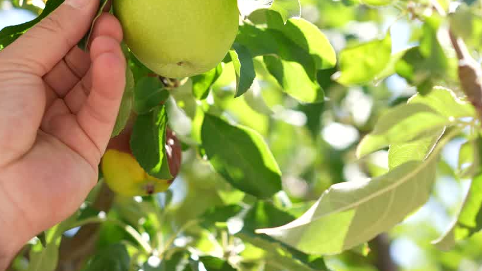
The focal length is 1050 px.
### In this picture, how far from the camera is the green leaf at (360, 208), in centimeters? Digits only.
55.3

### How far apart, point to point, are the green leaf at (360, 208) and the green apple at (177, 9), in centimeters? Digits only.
14.4

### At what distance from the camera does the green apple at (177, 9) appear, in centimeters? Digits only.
56.1

